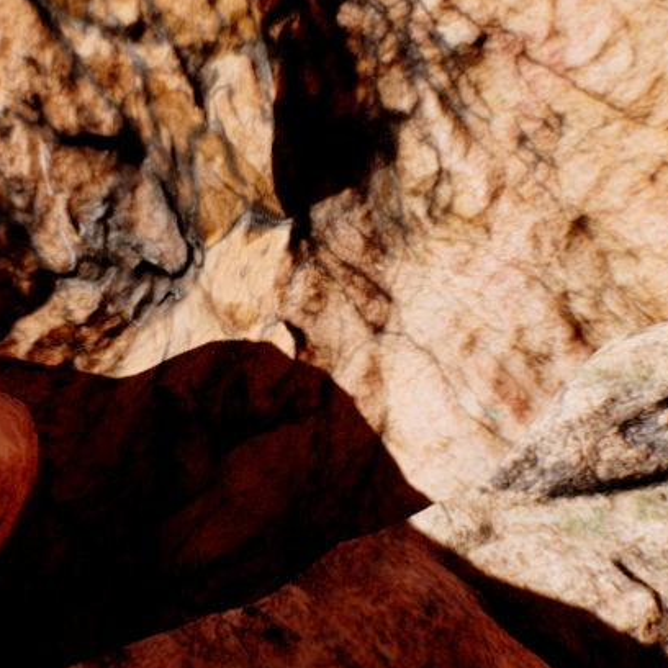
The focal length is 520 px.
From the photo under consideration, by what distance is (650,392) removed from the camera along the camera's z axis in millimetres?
6980

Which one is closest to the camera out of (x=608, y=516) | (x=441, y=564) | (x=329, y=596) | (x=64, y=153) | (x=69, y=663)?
(x=329, y=596)

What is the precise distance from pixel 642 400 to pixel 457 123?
7.13 m

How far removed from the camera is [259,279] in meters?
11.0

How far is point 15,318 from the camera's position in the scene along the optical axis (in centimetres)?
1266

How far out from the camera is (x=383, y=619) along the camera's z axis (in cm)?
487

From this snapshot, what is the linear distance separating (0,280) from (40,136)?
3.92 metres

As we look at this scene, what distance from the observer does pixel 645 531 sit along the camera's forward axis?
6913 millimetres

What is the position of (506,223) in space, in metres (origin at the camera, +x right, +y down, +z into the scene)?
(3.35, -2.17, 11.01)

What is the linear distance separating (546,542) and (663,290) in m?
5.74

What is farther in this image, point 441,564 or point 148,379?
point 148,379

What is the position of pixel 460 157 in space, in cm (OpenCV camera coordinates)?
(259, -369, 1163)

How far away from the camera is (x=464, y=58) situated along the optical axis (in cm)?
1143

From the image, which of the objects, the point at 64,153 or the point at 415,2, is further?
the point at 64,153

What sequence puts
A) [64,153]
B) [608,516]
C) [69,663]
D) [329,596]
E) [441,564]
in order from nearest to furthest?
[329,596] < [441,564] < [608,516] < [69,663] < [64,153]

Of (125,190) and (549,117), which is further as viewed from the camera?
(125,190)

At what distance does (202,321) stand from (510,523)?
8098 mm

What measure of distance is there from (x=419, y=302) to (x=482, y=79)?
481 centimetres

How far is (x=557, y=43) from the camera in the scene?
1126cm

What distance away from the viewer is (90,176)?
13.2 meters

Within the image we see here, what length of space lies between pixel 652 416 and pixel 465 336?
3.28 m

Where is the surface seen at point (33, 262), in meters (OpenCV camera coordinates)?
(-8.38, -1.97, 13.74)

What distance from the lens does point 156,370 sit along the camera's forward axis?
1190 centimetres
